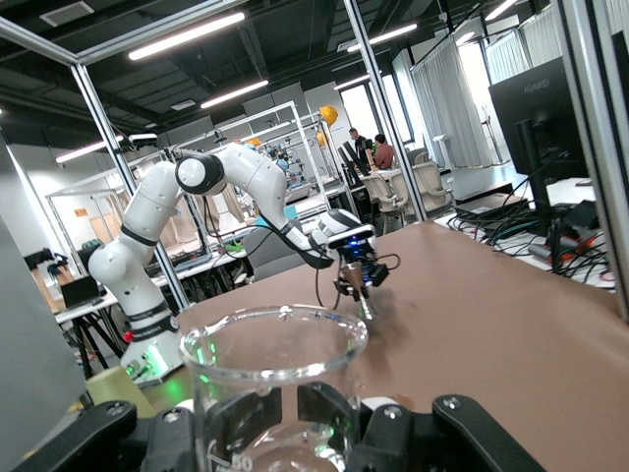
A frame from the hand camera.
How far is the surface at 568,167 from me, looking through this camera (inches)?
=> 40
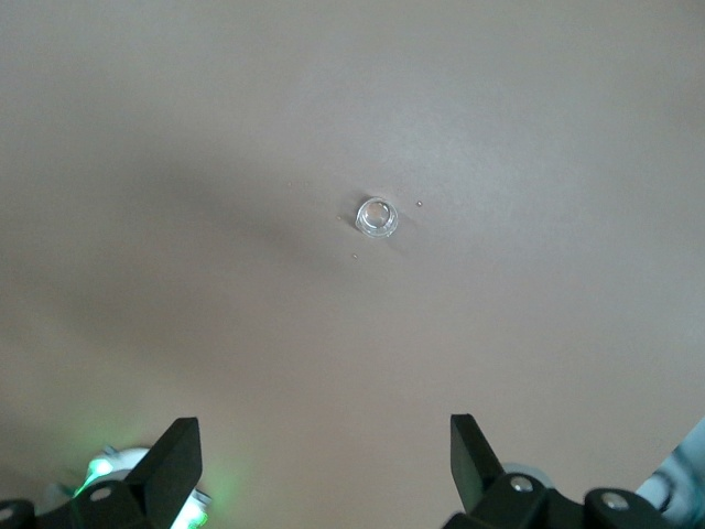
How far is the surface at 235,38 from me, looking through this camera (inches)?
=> 21
